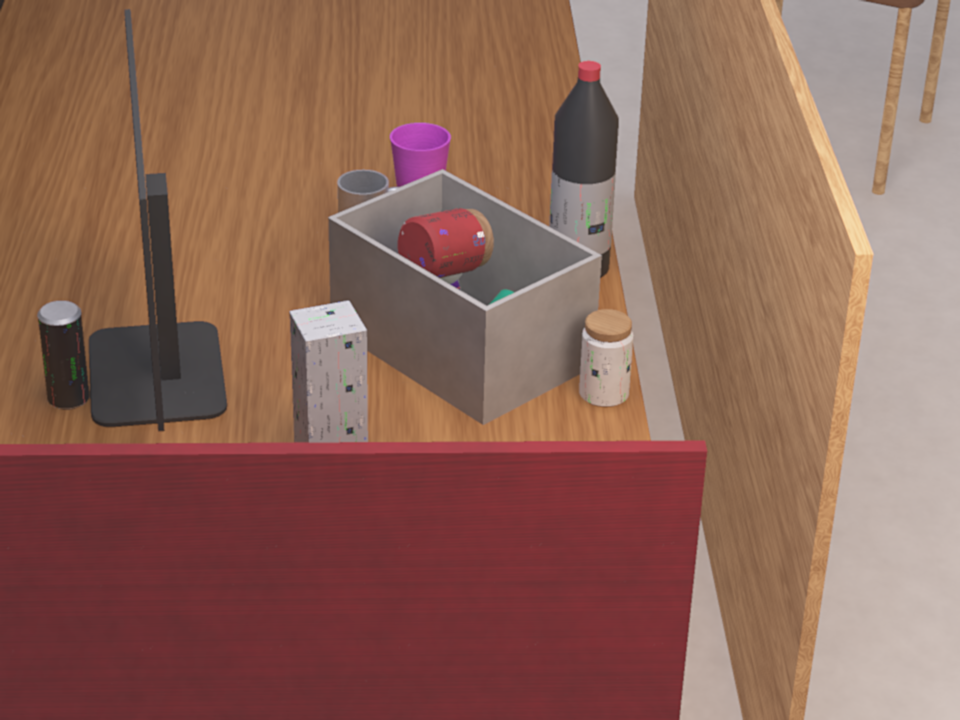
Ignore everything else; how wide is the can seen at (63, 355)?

Best guess: 0.05m.

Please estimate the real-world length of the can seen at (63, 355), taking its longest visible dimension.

I'd guess 0.14m.

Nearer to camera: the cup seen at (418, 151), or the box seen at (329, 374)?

The box.

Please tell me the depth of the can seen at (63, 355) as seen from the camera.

Approximately 2.53m.

